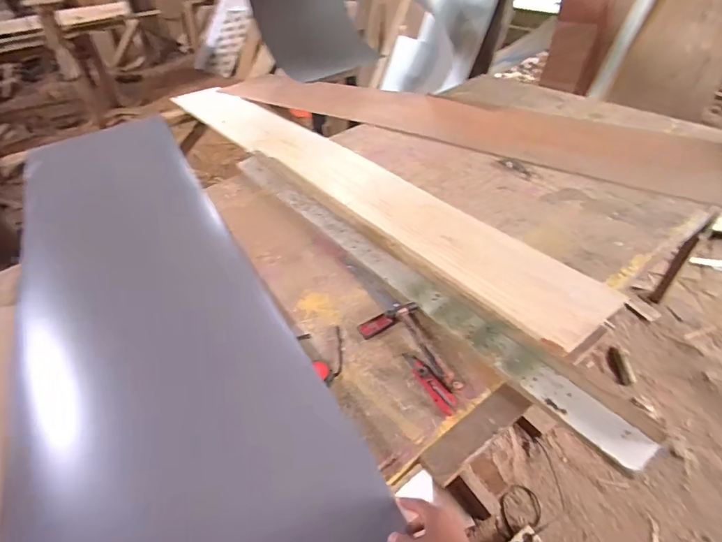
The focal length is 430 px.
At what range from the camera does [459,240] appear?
1.172 meters

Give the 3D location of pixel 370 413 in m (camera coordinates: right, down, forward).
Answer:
(0.019, 0.277, 0.833)

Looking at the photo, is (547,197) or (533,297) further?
(547,197)

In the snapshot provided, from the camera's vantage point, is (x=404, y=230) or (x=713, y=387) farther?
(x=713, y=387)

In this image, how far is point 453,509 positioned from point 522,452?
328 millimetres

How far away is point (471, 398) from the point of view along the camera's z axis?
0.831 metres

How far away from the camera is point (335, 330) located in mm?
1002

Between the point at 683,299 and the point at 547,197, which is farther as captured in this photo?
the point at 683,299

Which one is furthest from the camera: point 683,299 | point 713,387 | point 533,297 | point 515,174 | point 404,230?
point 683,299

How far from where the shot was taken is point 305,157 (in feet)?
5.436

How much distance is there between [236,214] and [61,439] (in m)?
0.812

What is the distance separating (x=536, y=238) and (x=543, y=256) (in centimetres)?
8.1

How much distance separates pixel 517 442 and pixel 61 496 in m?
1.426

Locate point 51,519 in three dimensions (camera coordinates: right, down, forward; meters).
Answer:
(-0.741, 0.595, 1.026)

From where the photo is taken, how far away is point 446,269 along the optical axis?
111.7 cm

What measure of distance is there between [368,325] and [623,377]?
1330 millimetres

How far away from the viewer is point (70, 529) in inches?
40.61

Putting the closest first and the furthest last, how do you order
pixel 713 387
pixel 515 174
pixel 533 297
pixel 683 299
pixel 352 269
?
1. pixel 533 297
2. pixel 352 269
3. pixel 515 174
4. pixel 713 387
5. pixel 683 299

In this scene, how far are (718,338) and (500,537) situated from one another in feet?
4.306

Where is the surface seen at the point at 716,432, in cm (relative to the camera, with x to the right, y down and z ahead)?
(132.6, 60.3, 159.6)

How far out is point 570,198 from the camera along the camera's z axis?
4.238ft

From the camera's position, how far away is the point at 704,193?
128.0cm

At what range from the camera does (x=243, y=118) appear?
2282mm
